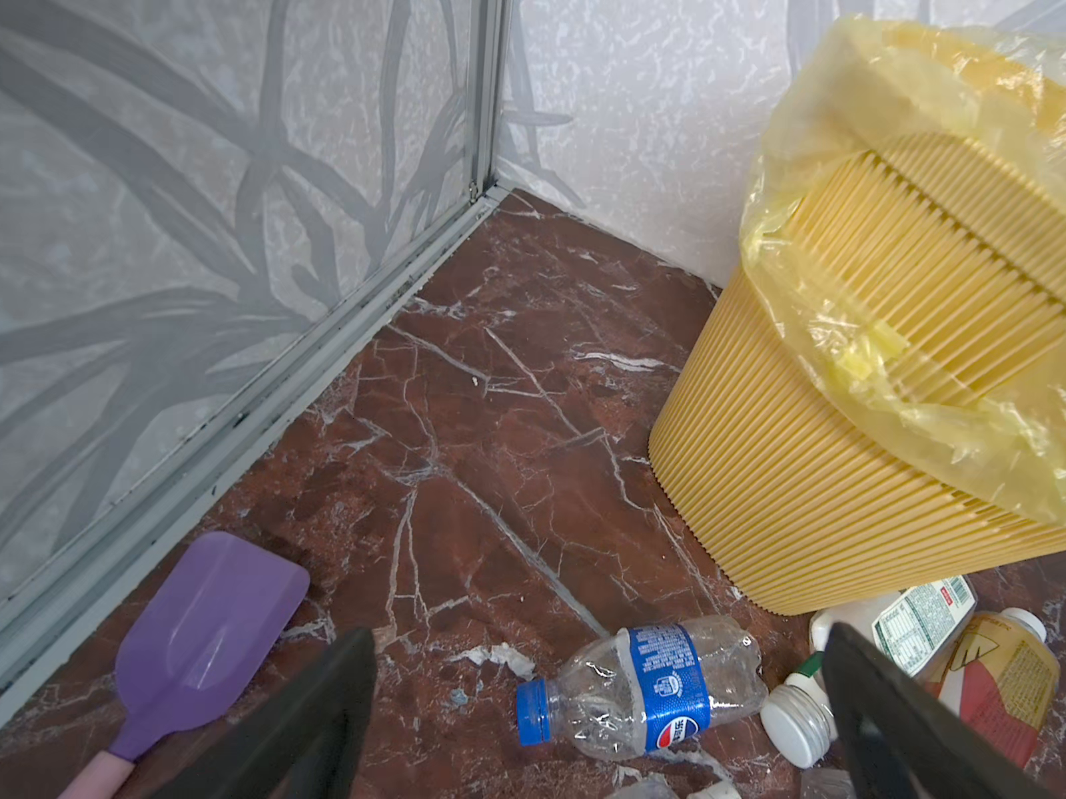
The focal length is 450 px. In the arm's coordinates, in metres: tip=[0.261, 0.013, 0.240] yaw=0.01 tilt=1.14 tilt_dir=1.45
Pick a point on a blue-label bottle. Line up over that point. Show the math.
Blue-label bottle: at (653, 680)
Spot straight below the gripper: (484, 731)
Offset right in the image ≈ 0.093 m
Offset up in the image ≈ 0.022 m
Image right, in the arm's axes = (cos(yaw), sin(yaw)) = (cos(0.01), sin(0.01)) = (1.000, 0.010)
Image up, in the arm's axes = (-sin(yaw), cos(yaw)) = (-0.010, 1.000)
Move = offset right · image right + offset up · image up = 0.093 · (1.000, 0.010) + 0.022 · (-0.010, 1.000) = (0.093, 0.023) m
Target = tip + move = (0.261, 0.013) + (0.093, 0.023) = (0.354, 0.036) m
Length of the move = √(0.093² + 0.023²) = 0.096 m
Lined up before moving (within 0.02 m)? 0.096 ≥ 0.02, so no
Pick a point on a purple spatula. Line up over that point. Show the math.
Purple spatula: at (210, 622)
Spot straight below the gripper: (484, 731)
Offset right in the image ≈ -0.162 m
Offset up in the image ≈ 0.047 m
Image right, in the arm's axes = (cos(yaw), sin(yaw)) = (cos(0.01), sin(0.01)) = (1.000, 0.010)
Image up, in the arm's axes = (-sin(yaw), cos(yaw)) = (-0.010, 1.000)
Move = offset right · image right + offset up · image up = -0.162 · (1.000, 0.010) + 0.047 · (-0.010, 1.000) = (-0.162, 0.045) m
Target = tip + move = (0.261, 0.013) + (-0.162, 0.045) = (0.099, 0.058) m
Length of the move = √((-0.162)² + 0.045²) = 0.168 m
Lined up before moving (within 0.02 m)? 0.168 ≥ 0.02, so no
